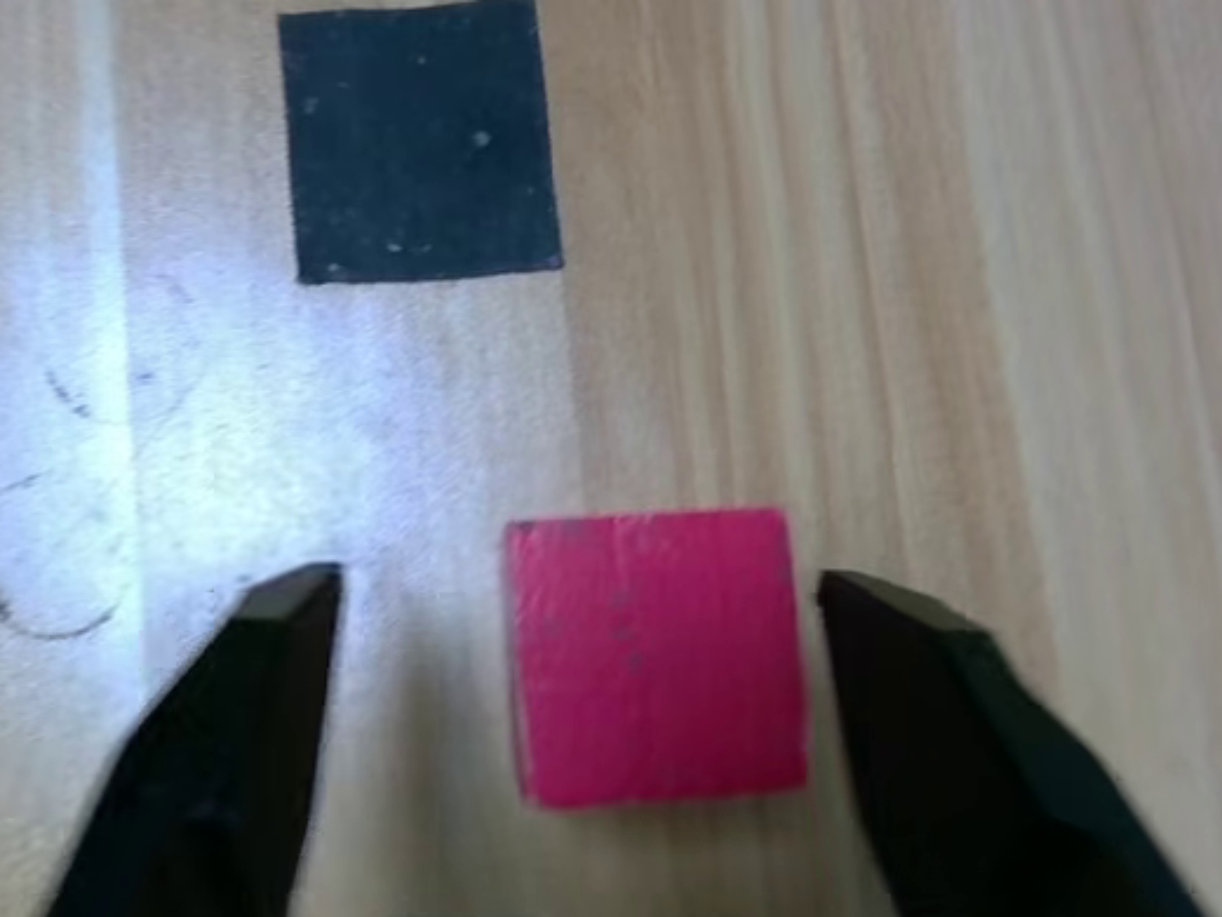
In reality, the red block located at x=659, y=650 is 4 cm wide.
The distance from the camera to the red block located at x=659, y=650 is 12 cm.
